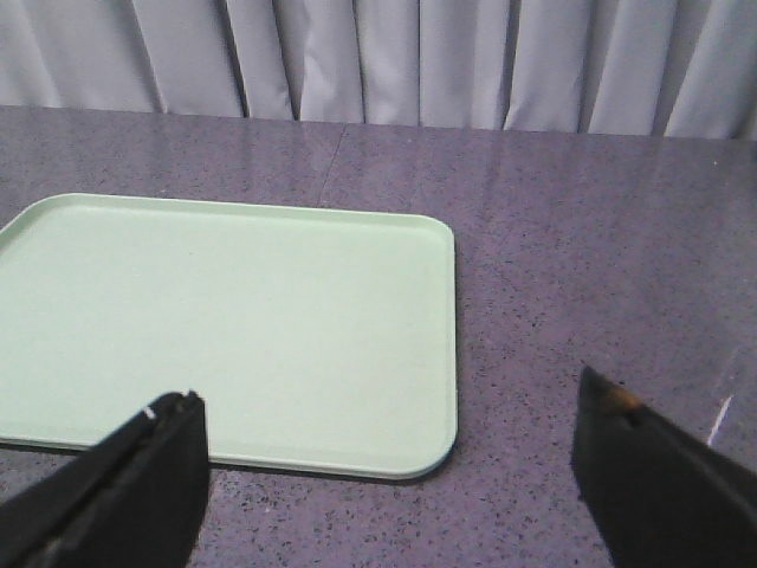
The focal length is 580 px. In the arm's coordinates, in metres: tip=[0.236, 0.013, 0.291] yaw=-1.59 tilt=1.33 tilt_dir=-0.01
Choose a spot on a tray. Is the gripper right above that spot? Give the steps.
Tray: pixel (305, 320)
Going straight down, the gripper lands: below the picture
Offset right in the picture ≈ -0.059 m
Offset up in the picture ≈ 0.245 m
Picture right, in the arm's axes = (cos(yaw), sin(yaw)) = (cos(-1.59), sin(-1.59)) = (-0.019, -1.000)
Picture up, in the arm's axes = (-sin(yaw), cos(yaw)) = (1.000, -0.019)
Move = offset right * picture right + offset up * picture up = -0.059 * (-0.019, -1.000) + 0.245 * (1.000, -0.019) = (0.246, 0.054) m
Goal = tip + move = (0.236, 0.013) + (0.246, 0.054) = (0.482, 0.067) m
Distance to move = sqrt(0.246^2 + 0.054^2) = 0.252 m
Lined up (within 0.02 m)? 0.252 >= 0.02, so no
